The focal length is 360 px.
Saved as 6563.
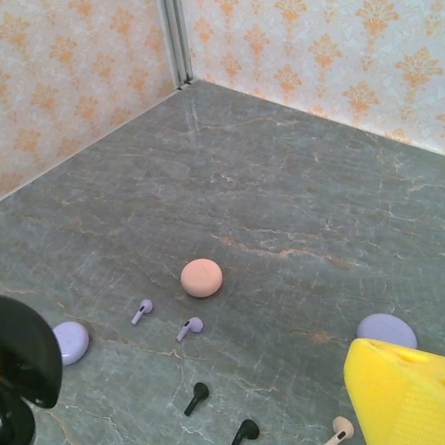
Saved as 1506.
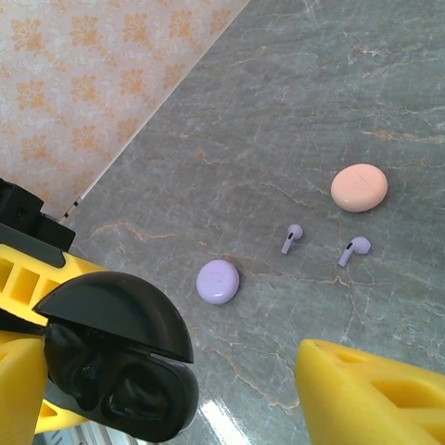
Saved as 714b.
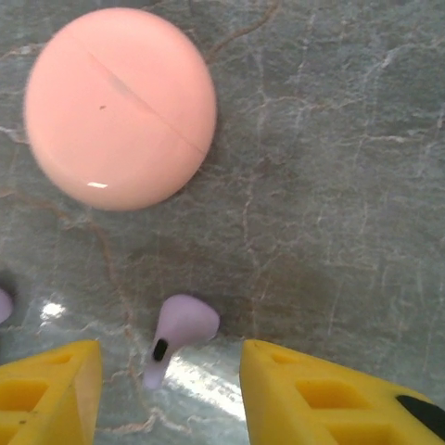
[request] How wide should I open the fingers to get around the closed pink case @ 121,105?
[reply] 0.048 m
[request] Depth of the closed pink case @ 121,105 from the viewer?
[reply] 0.084 m
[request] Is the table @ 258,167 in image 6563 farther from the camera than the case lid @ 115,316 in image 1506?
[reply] Yes
